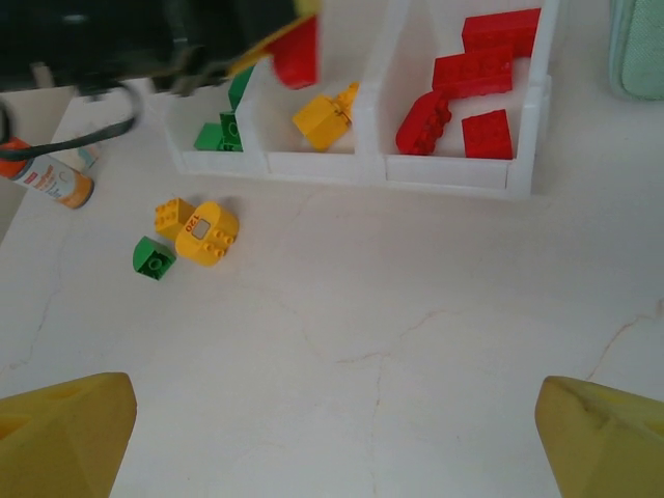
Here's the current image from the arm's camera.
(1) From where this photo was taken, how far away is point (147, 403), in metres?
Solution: 0.393m
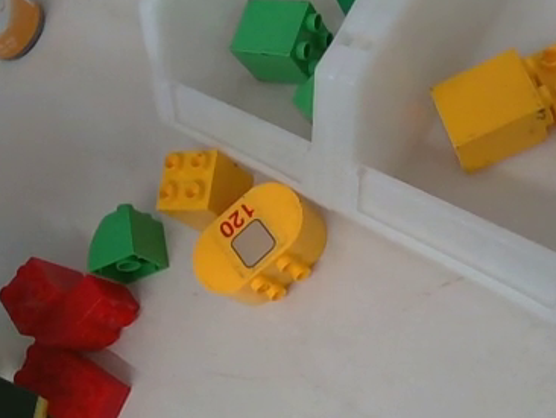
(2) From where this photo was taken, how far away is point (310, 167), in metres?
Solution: 0.268m
